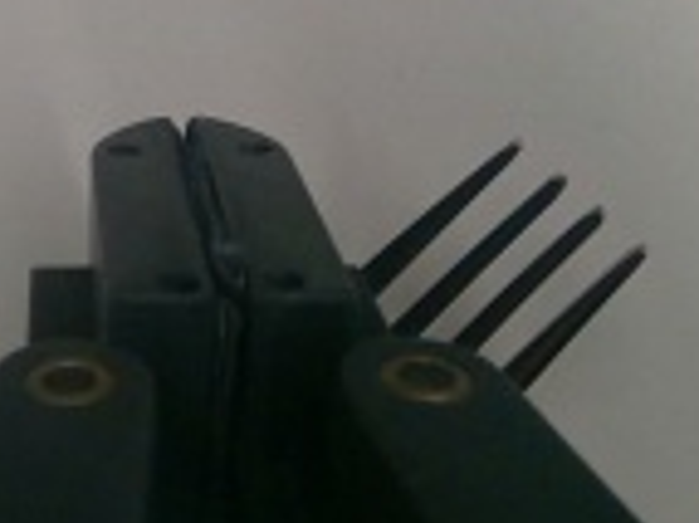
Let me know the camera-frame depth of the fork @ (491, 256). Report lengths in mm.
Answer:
Looks like 137 mm.
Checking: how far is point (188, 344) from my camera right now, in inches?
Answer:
2.8 in from the camera.
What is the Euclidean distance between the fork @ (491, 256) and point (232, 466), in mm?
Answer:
68 mm or so.
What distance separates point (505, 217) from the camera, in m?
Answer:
It's roughly 0.140 m from the lens.
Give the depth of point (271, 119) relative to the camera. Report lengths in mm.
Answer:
Roughly 133 mm from the viewpoint.
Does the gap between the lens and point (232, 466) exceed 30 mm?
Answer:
yes
